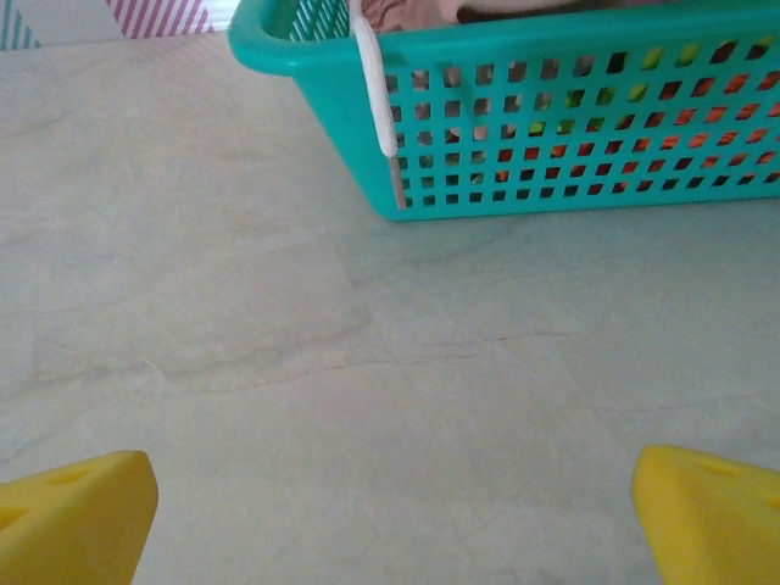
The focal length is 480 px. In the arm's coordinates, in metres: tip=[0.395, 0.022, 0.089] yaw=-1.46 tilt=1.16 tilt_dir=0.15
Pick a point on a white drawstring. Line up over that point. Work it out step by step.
White drawstring: at (372, 85)
Spot straight below the gripper: (415, 559)
Offset right in the picture ≈ -0.001 m
Offset up in the picture ≈ 0.096 m
Picture right, in the arm's axes = (cos(yaw), sin(yaw)) = (cos(-1.46), sin(-1.46)) = (0.111, -0.994)
Picture up, in the arm's axes = (-sin(yaw), cos(yaw)) = (0.994, 0.111)
Move = offset right · picture right + offset up · picture up = -0.001 · (0.111, -0.994) + 0.096 · (0.994, 0.111) = (0.095, 0.012) m
Target = tip + move = (0.395, 0.022) + (0.095, 0.012) = (0.490, 0.034) m
Length of the move = √(0.095² + 0.012²) = 0.096 m
Lined up before moving (within 0.02 m)? 0.096 ≥ 0.02, so no
